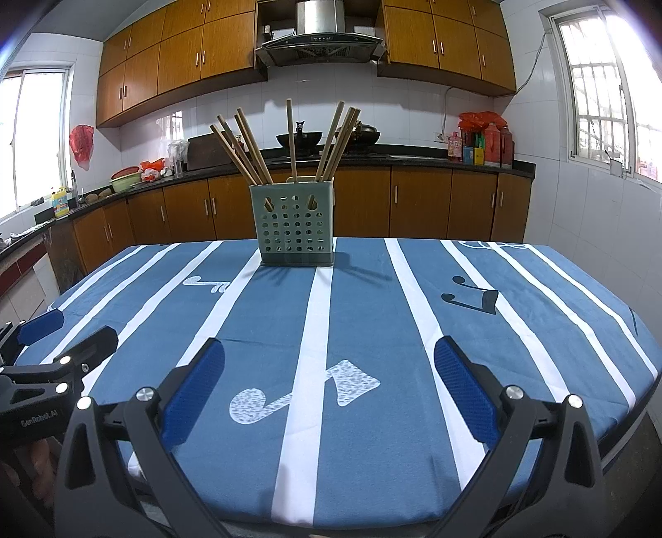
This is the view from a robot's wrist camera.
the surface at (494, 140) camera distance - 144.1 cm.
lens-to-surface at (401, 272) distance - 40.7 cm.
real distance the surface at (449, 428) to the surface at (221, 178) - 162.1 cm.
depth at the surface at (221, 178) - 140.6 cm.
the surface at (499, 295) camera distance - 32.7 cm.
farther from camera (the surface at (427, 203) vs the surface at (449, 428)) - The surface at (427, 203).
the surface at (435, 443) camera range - 15.0 cm.
